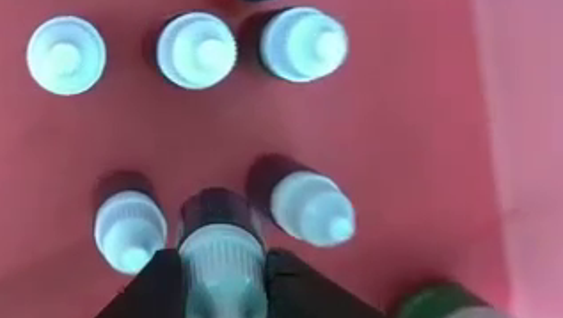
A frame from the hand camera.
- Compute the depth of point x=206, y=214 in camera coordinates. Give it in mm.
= 115
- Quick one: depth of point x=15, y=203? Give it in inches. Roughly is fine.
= 6
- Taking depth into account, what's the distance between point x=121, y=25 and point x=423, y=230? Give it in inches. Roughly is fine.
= 5
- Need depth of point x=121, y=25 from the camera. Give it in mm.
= 160
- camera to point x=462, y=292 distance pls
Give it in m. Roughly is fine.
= 0.20
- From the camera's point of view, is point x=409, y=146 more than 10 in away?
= no
